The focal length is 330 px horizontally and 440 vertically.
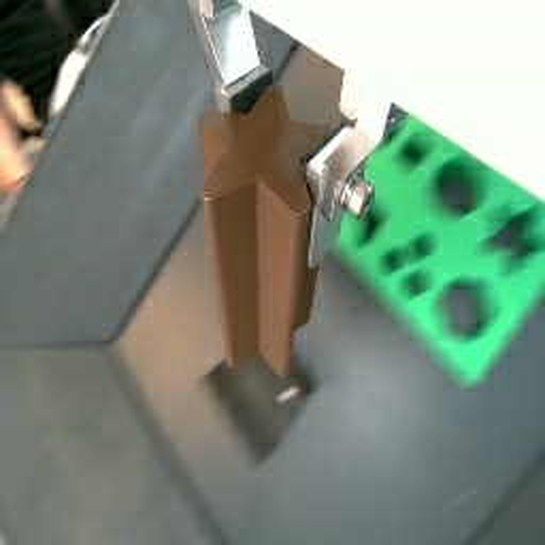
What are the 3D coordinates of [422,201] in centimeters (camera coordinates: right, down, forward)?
(17.9, -6.1, 37.8)

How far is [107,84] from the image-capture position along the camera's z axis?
470 millimetres

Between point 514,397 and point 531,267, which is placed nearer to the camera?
point 531,267

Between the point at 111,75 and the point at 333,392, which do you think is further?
the point at 111,75

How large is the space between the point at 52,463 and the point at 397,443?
0.476 m

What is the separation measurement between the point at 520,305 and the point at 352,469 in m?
0.237

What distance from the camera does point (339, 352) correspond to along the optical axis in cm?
44.2

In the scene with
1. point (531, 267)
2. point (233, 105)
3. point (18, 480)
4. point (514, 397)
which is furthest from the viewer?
point (18, 480)

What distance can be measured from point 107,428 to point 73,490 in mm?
73

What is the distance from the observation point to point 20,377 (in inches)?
20.62

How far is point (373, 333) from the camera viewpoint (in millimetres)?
429

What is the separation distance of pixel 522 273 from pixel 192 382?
0.436m

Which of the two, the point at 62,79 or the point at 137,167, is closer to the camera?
the point at 137,167

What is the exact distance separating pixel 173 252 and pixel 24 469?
31.2 cm

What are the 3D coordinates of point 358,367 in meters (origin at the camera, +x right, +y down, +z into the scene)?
(0.120, 0.092, 0.431)

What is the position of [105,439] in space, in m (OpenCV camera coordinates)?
(-0.245, 0.191, 0.502)

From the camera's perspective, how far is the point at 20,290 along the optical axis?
1.715 ft

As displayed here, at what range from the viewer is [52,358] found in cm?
54.8

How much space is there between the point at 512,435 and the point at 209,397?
15.12 inches

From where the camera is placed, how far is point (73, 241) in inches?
20.38

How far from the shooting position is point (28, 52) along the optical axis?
90.0 cm

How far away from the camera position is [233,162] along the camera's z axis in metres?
0.118

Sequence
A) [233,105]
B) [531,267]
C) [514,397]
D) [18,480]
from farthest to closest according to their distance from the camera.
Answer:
[18,480] > [514,397] > [531,267] > [233,105]
